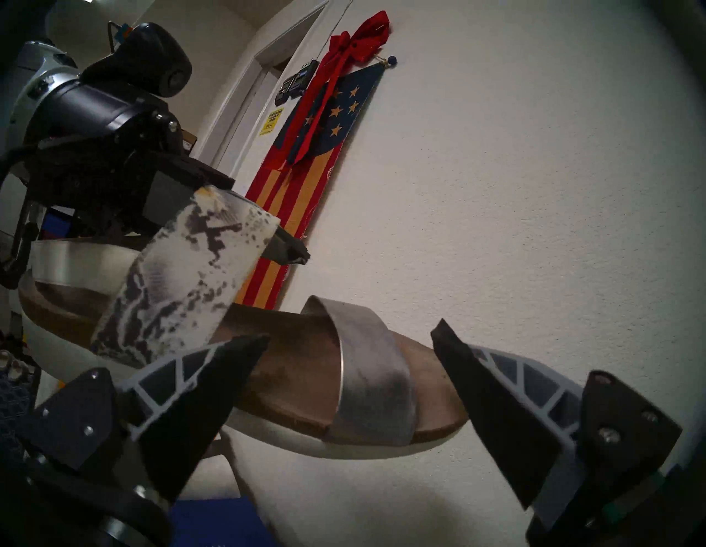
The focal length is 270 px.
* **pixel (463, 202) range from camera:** 34.7cm
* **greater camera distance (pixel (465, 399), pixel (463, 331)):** pixel (463, 331)
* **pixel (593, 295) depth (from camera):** 22.3cm
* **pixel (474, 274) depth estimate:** 30.9cm
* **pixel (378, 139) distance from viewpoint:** 50.1cm
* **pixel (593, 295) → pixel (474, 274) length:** 12.3cm
